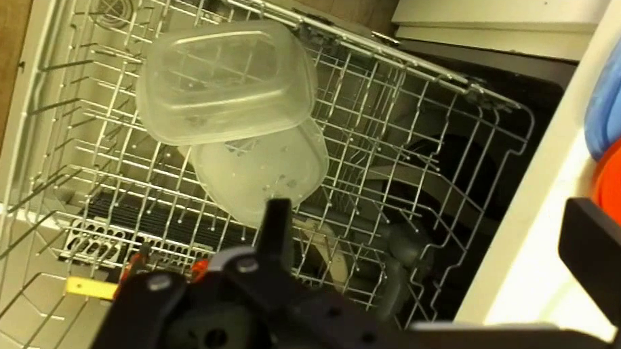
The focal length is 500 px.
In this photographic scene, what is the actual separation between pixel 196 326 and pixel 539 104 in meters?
0.50

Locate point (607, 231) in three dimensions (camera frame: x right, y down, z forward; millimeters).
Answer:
(81, 15, 131)

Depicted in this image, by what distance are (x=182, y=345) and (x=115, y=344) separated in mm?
23

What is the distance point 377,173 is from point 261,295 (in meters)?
0.66

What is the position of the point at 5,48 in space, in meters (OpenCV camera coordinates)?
(-0.696, -0.289, 1.176)

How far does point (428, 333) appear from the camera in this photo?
0.311 ft

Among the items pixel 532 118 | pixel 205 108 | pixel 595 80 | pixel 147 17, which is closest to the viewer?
pixel 595 80

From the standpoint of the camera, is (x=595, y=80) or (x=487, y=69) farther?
(x=487, y=69)

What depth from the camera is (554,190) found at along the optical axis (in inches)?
13.77

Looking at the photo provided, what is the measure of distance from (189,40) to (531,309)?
1.551 feet

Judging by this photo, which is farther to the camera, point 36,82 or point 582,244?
point 36,82

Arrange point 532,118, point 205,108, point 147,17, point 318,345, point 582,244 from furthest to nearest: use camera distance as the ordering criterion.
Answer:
point 147,17 > point 205,108 > point 532,118 > point 582,244 > point 318,345

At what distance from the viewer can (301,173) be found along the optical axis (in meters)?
0.63

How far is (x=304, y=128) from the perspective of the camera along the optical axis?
2.084ft

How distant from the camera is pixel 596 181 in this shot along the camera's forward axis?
0.33m

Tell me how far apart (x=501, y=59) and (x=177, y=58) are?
0.38 m

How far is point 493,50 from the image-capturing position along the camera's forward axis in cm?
60.4

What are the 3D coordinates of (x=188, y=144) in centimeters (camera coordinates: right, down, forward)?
(-14.6, -3.7, 60.8)

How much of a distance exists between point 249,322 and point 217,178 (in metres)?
0.52

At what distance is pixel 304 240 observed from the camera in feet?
2.57

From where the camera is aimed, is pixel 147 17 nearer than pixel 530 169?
No

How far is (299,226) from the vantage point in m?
0.74

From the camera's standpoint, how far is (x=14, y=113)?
1.05 meters
